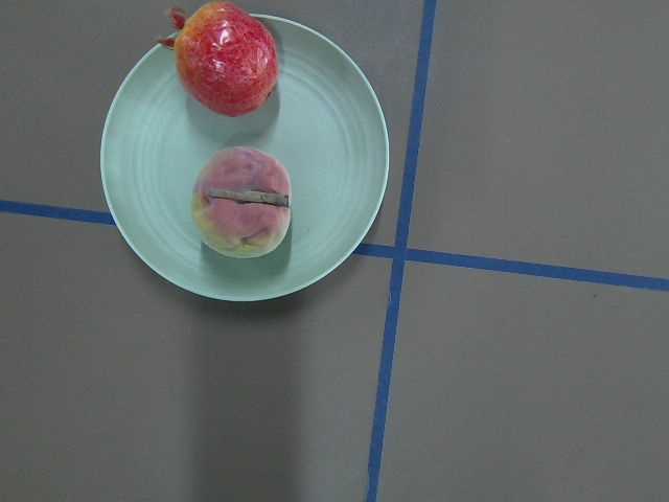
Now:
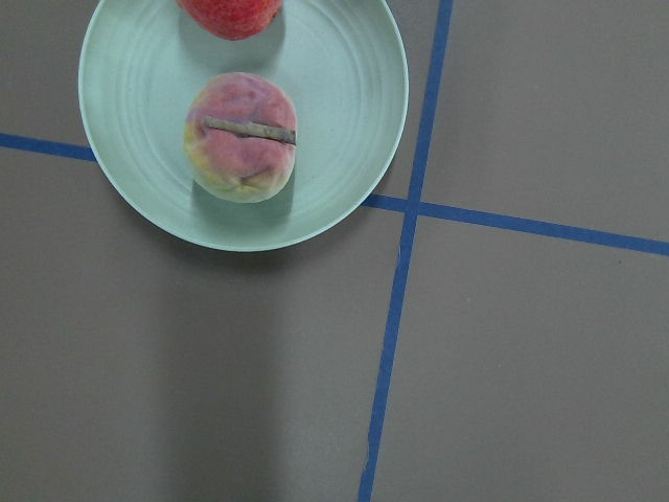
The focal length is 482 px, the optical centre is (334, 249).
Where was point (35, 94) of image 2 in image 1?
[62, 168]
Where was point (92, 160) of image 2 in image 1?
[112, 224]
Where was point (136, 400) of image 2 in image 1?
[154, 439]
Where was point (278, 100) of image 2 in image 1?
[273, 170]
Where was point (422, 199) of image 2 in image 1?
[408, 245]
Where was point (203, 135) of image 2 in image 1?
[208, 203]
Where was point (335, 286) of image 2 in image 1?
[332, 328]
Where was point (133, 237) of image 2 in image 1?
[149, 291]
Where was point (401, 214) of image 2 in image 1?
[390, 260]
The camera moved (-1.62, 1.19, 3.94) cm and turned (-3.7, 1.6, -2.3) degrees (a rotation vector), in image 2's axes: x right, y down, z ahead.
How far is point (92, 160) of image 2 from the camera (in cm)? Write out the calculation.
In image 1: (112, 224)
Lens distortion: small
With the camera's turn undone = (112, 224) rotated by (3.7, -1.6, 2.3) degrees = (96, 183)
Parallax in y = 183 - 160 = 23 px
Pixels from centre = 183 - 249 = -66 px
Depth = (focal length * move down - pixels from centre * move ahead) / parallax = (482 * 1.19 - (-66) * 3.94) / 23 = (573.58 - (-260.04)) / 23 = 833.62 / 23 = 36.2 cm
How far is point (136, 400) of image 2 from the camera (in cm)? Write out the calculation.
In image 1: (154, 439)
Lens distortion: small
With the camera's turn undone = (154, 439) rotated by (3.7, -1.6, 2.3) degrees = (136, 398)
Parallax in y = 398 - 400 = -2 px, too small to triangulate
Estimated depth ≈ 37.2 cm
